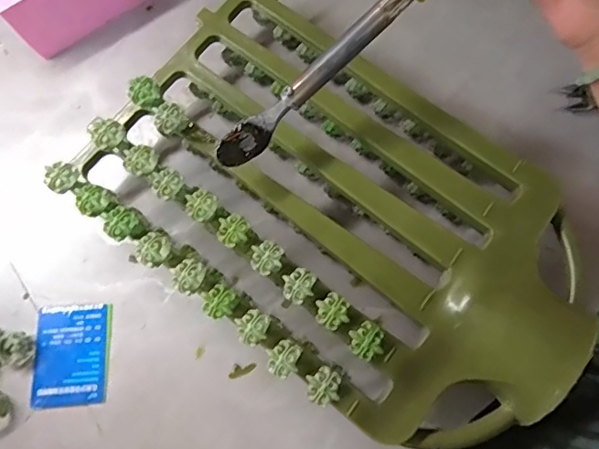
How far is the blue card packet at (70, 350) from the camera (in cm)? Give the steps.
Edges: (71, 306), (71, 408)
Actual span ~ 6.9 cm
Span in pixels = 408 - 306 = 102 px
Focal length ~ 530 px
Distance = focal length * actual span / span in pixels = 530 * 6.9 / 102 = 35.9 cm
